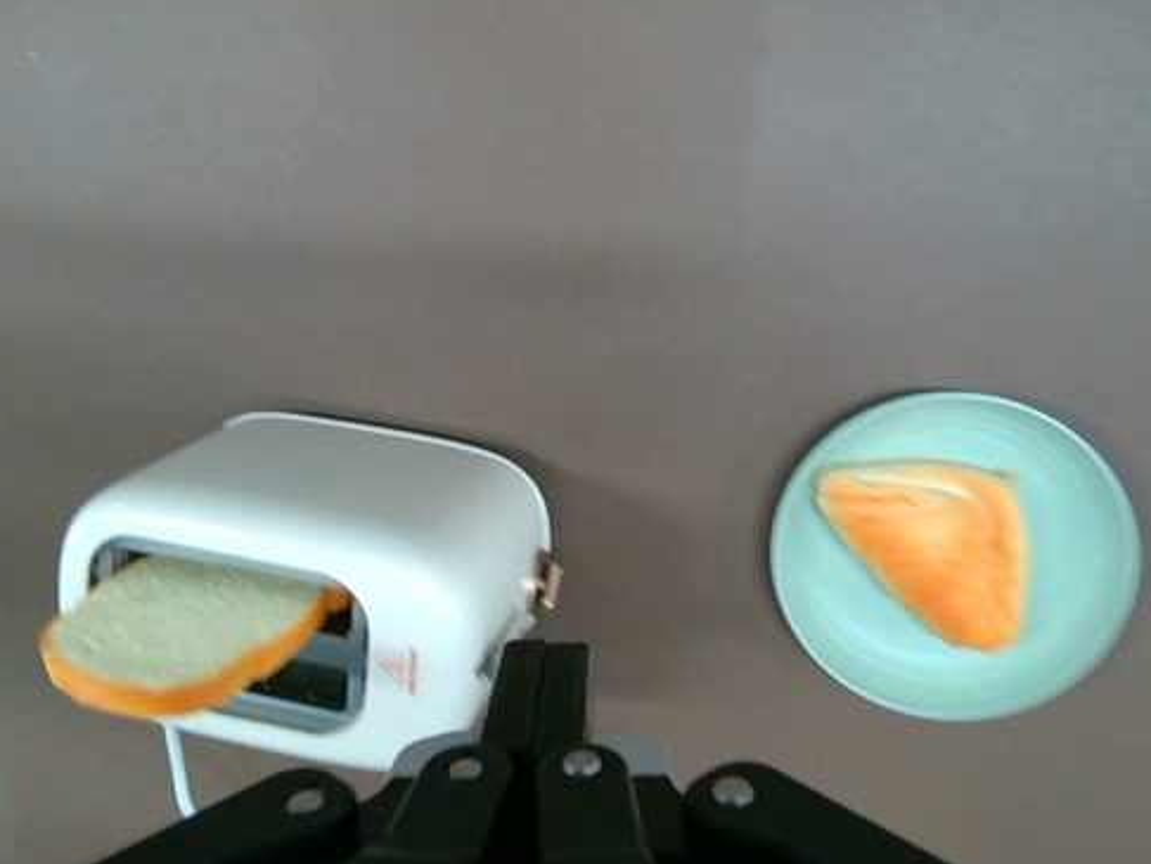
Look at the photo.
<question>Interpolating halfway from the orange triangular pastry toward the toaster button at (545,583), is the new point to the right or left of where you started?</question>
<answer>Left.</answer>
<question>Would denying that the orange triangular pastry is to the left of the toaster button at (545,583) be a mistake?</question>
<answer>No.</answer>
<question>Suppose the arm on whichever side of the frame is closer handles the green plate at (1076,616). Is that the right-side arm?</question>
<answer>Yes.</answer>
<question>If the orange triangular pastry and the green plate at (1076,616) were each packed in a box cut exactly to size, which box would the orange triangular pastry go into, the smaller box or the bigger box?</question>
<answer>The smaller box.</answer>
